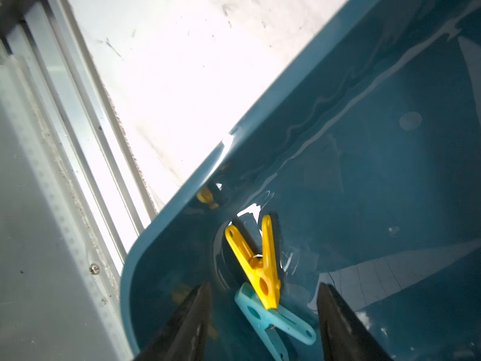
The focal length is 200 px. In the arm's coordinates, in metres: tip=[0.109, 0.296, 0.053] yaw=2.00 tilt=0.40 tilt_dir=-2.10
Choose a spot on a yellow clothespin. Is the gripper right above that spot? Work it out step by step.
Yellow clothespin: pixel (258, 266)
Spot straight below the gripper: (280, 255)
Gap right in the image ≈ -0.014 m
Gap up in the image ≈ -0.006 m
Image right, in the arm's axes = (cos(yaw), sin(yaw)) = (cos(2.00), sin(2.00)) = (-0.416, 0.909)
Image up, in the arm's axes = (-sin(yaw), cos(yaw)) = (-0.909, -0.416)
Move = gap right · image right + gap up · image up = -0.014 · (-0.416, 0.909) + (-0.006) · (-0.909, -0.416) = (0.011, -0.010) m
Goal = tip + move = (0.109, 0.296) + (0.011, -0.010) = (0.120, 0.286) m
Distance to move = √(0.011² + (-0.010)²) = 0.015 m
Lined up (within 0.02 m)? 0.015 < 0.02, so yes
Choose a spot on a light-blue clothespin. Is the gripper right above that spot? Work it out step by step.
Light-blue clothespin: pixel (274, 319)
Spot straight below the gripper: (280, 255)
Gap right in the image ≈ -0.002 m
Gap up in the image ≈ -0.038 m
Image right, in the arm's axes = (cos(yaw), sin(yaw)) = (cos(2.00), sin(2.00)) = (-0.416, 0.909)
Image up, in the arm's axes = (-sin(yaw), cos(yaw)) = (-0.909, -0.416)
Move = gap right · image right + gap up · image up = -0.002 · (-0.416, 0.909) + (-0.038) · (-0.909, -0.416) = (0.035, 0.014) m
Goal = tip + move = (0.109, 0.296) + (0.035, 0.014) = (0.144, 0.310) m
Distance to move = √(0.035² + 0.014²) = 0.038 m
Lined up (within 0.02 m)? 0.038 ≥ 0.02, so no
